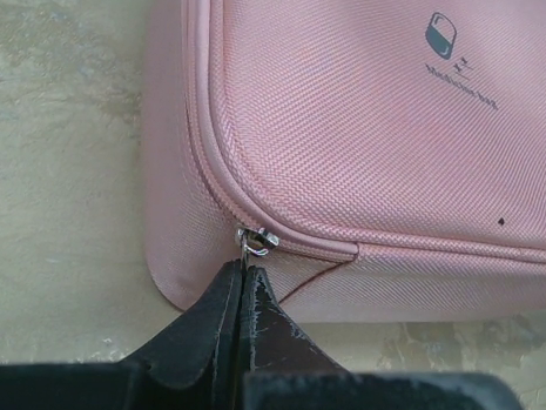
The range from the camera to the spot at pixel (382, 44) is 191mm.
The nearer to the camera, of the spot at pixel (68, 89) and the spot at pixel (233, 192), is the spot at pixel (233, 192).
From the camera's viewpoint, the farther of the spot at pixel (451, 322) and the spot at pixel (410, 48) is the spot at pixel (451, 322).
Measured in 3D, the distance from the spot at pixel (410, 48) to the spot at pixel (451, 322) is 159mm.
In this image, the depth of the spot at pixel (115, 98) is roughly 240mm.
